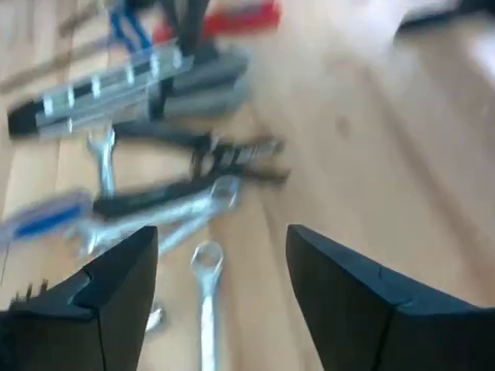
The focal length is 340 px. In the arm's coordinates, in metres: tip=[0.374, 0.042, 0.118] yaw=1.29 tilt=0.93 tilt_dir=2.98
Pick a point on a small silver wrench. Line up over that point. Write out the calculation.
Small silver wrench: pixel (208, 254)
Where the gripper would land: (250, 318)
Gap right in the image: about -0.028 m
Gap up in the image: about 0.045 m
Image right, in the arm's axes = (cos(yaw), sin(yaw)) = (cos(1.29), sin(1.29)) = (0.277, 0.961)
Image up, in the arm's axes = (-sin(yaw), cos(yaw)) = (-0.961, 0.277)
Move = gap right * image right + gap up * image up = -0.028 * (0.277, 0.961) + 0.045 * (-0.961, 0.277) = (-0.051, -0.014) m
New position = tip + move = (0.374, 0.042) + (-0.051, -0.014) = (0.323, 0.028) m
Distance to move = sqrt((-0.051)^2 + (-0.014)^2) = 0.053 m
Lined up before moving (within 0.02 m)? 0.053 >= 0.02, so no
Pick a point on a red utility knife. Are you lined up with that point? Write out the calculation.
Red utility knife: pixel (242, 20)
Where the gripper would land: (250, 318)
Gap right in the image: about 0.015 m, after correcting for the viewing angle (in raw pixels, the point is left of the landing spot)
Gap up in the image: about 0.304 m
Image right, in the arm's axes = (cos(yaw), sin(yaw)) = (cos(1.29), sin(1.29)) = (0.277, 0.961)
Image up, in the arm's axes = (-sin(yaw), cos(yaw)) = (-0.961, 0.277)
Move = gap right * image right + gap up * image up = 0.015 * (0.277, 0.961) + 0.304 * (-0.961, 0.277) = (-0.288, 0.099) m
New position = tip + move = (0.374, 0.042) + (-0.288, 0.099) = (0.086, 0.141) m
Distance to move = sqrt((-0.288)^2 + 0.099^2) = 0.305 m
Lined up (within 0.02 m)? 0.305 >= 0.02, so no
